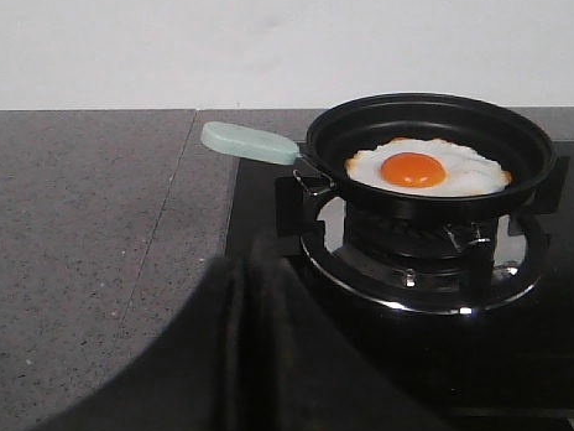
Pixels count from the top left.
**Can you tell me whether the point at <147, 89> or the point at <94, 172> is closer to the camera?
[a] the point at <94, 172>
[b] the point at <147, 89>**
[a] the point at <94, 172>

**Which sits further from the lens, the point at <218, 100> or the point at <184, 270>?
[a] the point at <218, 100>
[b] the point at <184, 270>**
[a] the point at <218, 100>

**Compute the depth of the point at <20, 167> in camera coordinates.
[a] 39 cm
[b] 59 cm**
[b] 59 cm

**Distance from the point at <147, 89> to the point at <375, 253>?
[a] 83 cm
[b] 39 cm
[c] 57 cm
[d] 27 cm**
[b] 39 cm

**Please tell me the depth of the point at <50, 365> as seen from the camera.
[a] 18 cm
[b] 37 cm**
[b] 37 cm

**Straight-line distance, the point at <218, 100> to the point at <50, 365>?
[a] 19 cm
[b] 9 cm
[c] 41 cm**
[c] 41 cm

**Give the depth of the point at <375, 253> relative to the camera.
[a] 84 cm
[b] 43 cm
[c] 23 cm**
[b] 43 cm

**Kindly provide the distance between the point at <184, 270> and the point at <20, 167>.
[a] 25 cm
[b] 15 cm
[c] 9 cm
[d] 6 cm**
[a] 25 cm

